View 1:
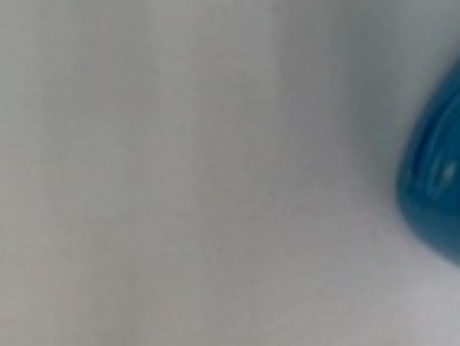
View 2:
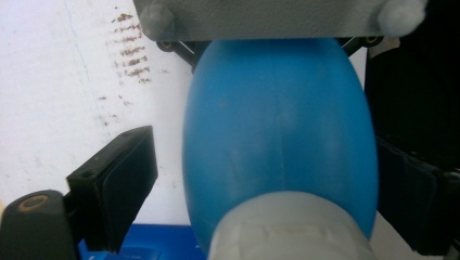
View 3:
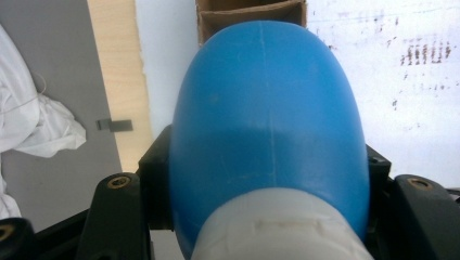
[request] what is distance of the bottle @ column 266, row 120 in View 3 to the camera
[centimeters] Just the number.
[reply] 6.7
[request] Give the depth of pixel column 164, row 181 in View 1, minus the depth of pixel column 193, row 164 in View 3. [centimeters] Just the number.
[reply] 16.3
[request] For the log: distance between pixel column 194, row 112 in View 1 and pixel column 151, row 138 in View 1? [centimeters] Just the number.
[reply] 1.6
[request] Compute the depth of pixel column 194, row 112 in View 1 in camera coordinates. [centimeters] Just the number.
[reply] 23.3
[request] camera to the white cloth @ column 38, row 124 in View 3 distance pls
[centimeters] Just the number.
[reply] 109.0
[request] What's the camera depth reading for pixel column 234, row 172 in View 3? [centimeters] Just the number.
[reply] 6.5
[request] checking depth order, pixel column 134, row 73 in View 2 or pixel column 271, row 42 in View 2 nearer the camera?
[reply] pixel column 271, row 42 in View 2
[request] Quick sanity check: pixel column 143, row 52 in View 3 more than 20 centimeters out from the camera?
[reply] Yes
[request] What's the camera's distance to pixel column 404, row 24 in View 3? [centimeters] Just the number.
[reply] 35.5
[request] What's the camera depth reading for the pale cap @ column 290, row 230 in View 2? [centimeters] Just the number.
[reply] 4.8
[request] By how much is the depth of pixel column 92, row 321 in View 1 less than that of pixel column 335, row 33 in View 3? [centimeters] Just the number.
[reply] 13.0
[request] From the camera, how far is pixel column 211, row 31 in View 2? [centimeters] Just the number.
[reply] 6.3
